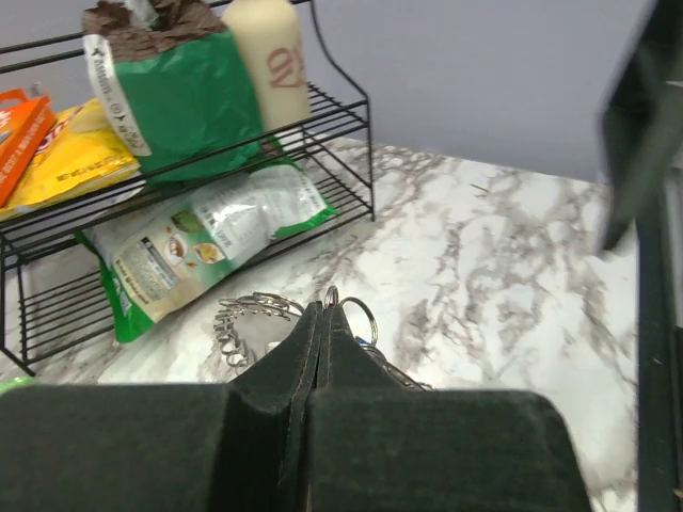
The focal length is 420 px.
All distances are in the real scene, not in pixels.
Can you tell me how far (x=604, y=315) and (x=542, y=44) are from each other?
364 mm

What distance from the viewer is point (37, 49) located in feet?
1.64

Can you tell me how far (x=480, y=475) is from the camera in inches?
1.16

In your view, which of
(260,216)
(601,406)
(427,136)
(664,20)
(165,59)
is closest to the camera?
(664,20)

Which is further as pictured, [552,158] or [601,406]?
[552,158]

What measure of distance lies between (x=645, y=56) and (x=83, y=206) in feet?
1.39

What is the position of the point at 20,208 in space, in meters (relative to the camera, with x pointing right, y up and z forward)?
(-0.256, 0.042, 0.327)

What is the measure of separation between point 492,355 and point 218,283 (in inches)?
12.52

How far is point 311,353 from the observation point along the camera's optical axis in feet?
0.32

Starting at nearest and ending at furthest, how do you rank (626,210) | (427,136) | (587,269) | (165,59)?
(626,210) < (165,59) < (587,269) < (427,136)

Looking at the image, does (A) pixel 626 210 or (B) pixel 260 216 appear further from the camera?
(B) pixel 260 216

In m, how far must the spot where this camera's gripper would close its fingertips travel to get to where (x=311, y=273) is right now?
0.35

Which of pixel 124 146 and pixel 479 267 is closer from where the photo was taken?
pixel 124 146

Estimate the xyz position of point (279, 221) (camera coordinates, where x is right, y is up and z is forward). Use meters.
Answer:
(-0.071, 0.044, 0.458)

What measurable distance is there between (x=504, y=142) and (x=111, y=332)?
0.61m

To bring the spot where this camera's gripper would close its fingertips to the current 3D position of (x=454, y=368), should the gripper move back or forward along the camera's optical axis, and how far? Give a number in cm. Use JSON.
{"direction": "forward", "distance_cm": 25.1}

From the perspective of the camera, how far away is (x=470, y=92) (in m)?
0.63

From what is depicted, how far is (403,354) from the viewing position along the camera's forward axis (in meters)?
0.41

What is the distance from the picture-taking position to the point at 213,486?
1.37 inches

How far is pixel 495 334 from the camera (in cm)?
42.4

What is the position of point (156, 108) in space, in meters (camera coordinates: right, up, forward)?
(-0.157, 0.127, 0.346)

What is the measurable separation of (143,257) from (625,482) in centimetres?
46.4

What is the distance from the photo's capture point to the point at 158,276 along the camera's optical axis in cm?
41.4

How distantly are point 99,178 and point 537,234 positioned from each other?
0.48 m

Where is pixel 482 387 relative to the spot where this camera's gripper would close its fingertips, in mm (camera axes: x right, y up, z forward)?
(137, -100, 243)

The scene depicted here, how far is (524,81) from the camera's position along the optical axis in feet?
1.93

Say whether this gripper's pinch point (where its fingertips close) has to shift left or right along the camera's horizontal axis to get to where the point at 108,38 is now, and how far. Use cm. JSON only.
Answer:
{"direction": "left", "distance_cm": 17.6}
